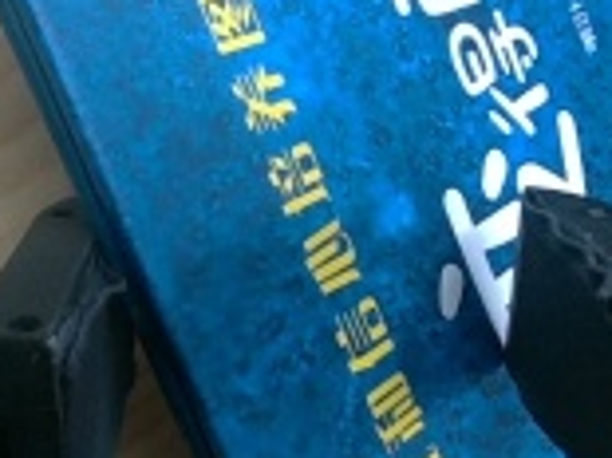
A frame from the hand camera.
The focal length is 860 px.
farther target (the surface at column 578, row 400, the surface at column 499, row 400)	The surface at column 499, row 400
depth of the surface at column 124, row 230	8 cm
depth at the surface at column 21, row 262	8 cm
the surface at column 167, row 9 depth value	9 cm
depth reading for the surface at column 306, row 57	10 cm
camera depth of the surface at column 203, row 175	9 cm
